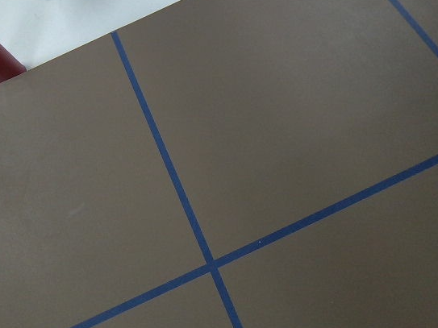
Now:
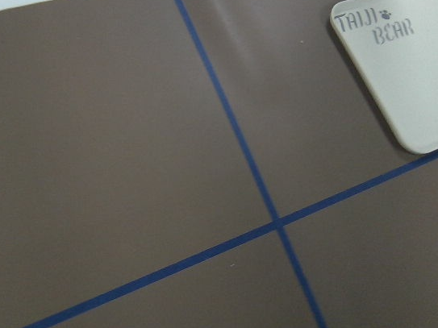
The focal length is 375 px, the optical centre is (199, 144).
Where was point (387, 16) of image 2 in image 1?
out of view
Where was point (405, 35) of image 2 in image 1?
out of view
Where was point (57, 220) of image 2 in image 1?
[358, 133]
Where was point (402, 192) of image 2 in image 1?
out of view
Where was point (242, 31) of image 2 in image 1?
out of view
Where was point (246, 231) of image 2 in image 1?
out of view
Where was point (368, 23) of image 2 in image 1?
out of view
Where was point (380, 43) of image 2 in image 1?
out of view
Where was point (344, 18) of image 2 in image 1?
out of view
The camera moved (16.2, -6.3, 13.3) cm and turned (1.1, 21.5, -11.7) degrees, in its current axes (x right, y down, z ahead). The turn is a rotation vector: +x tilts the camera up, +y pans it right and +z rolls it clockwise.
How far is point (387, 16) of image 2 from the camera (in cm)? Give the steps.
Same point in image 1: out of view, so can't triangulate
Depth ≈ 66.2 cm
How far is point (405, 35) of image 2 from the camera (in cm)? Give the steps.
Same point in image 1: out of view, so can't triangulate
Depth ≈ 65.7 cm
